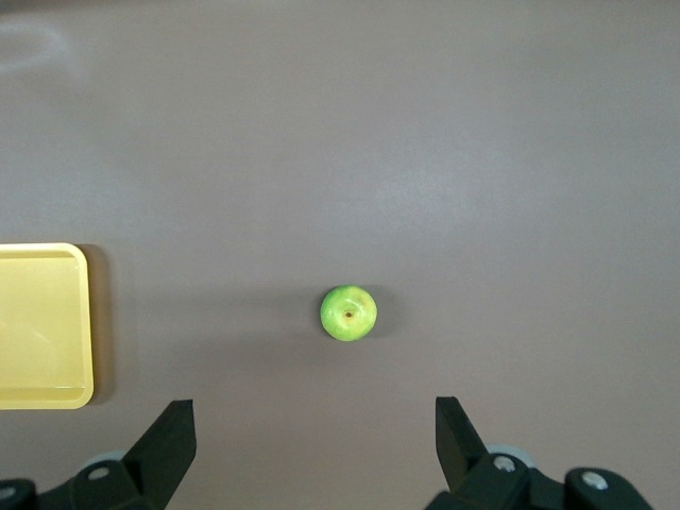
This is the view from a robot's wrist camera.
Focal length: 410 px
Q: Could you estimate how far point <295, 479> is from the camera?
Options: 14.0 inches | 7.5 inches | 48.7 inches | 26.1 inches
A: 26.1 inches
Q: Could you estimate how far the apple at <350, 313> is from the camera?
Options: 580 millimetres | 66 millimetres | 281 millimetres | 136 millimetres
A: 580 millimetres
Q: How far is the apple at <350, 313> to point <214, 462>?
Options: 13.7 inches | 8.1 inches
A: 13.7 inches
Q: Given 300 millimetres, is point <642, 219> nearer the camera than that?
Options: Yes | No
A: No
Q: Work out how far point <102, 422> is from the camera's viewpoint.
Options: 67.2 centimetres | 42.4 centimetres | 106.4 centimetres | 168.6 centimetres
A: 67.2 centimetres
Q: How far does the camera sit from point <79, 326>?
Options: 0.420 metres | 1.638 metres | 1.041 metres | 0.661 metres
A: 0.661 metres
